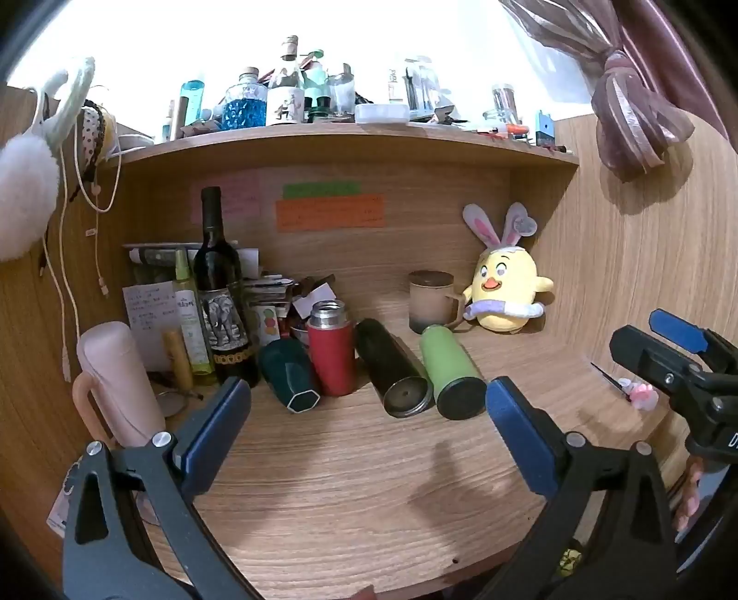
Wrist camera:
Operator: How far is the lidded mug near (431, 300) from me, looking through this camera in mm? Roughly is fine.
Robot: 532
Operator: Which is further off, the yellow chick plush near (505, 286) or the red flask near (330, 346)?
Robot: yellow chick plush
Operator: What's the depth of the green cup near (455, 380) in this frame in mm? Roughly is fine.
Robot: 310
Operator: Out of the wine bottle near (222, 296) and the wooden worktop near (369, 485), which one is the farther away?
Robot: wine bottle
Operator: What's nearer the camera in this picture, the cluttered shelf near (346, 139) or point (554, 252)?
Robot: cluttered shelf near (346, 139)
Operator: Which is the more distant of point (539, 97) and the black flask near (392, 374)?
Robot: point (539, 97)
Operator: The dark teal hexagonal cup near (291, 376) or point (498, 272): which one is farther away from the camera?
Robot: point (498, 272)
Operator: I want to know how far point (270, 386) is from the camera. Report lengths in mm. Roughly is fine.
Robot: 358
